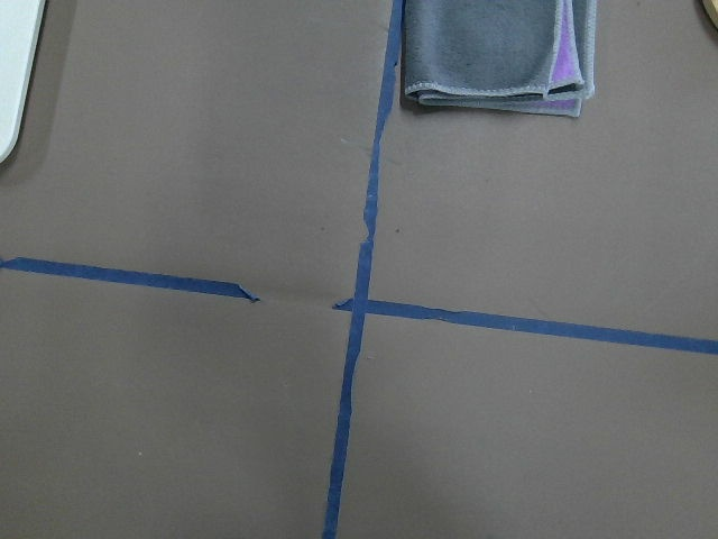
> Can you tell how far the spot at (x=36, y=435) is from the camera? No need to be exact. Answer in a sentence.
The spot at (x=36, y=435) sits about 15 in away.
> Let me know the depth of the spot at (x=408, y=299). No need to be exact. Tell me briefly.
Estimated at 15 in.
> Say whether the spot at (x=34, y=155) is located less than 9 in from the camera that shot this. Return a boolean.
False
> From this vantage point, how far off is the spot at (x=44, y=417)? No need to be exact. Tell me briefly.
About 15 in from the camera.
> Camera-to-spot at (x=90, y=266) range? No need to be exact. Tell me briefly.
About 15 in.
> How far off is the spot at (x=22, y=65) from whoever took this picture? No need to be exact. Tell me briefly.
Maybe 15 in.
